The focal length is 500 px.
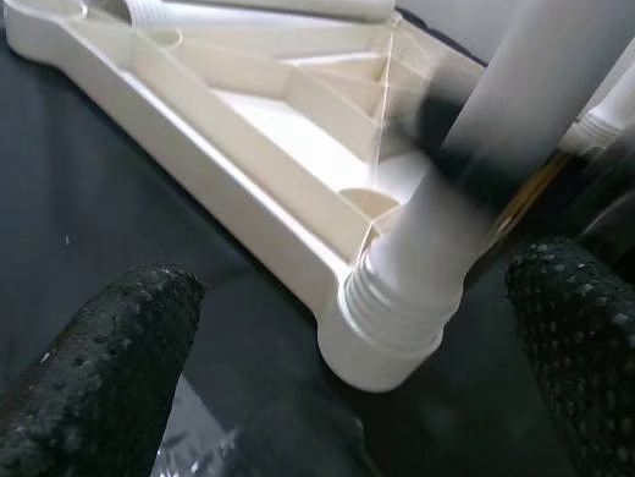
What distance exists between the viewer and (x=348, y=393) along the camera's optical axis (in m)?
0.238

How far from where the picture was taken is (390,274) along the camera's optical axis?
0.718ft

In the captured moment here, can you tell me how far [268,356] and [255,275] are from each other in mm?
53

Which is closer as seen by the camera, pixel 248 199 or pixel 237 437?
pixel 237 437

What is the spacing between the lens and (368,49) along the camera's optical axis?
593 millimetres

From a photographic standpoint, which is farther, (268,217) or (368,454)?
(268,217)

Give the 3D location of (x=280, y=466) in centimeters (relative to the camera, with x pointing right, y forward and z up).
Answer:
(-1.5, 20.1, -9.2)

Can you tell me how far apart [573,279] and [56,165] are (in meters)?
0.293

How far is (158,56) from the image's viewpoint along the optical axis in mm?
349

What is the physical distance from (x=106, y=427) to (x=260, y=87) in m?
0.395

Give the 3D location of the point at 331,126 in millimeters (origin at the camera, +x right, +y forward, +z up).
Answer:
(11, 409, 92)

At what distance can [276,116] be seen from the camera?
40.9cm

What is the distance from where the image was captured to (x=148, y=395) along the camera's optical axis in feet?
0.238

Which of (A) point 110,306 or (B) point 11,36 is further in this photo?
(B) point 11,36

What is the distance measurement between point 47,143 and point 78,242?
9.1cm

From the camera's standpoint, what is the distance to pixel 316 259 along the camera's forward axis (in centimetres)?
26.2

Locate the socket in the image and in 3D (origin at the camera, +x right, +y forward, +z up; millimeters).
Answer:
[369, 360], at (24, 229, -56)

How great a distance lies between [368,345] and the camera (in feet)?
0.740
